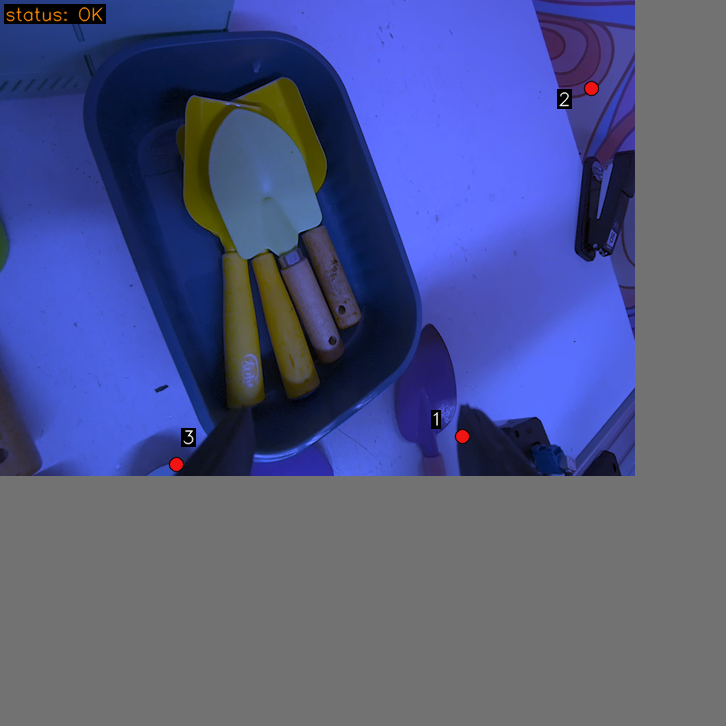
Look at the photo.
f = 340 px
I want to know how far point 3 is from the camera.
roughly 23.8 cm
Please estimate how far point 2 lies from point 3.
roughly 69.1 cm
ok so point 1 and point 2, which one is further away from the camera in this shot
point 2
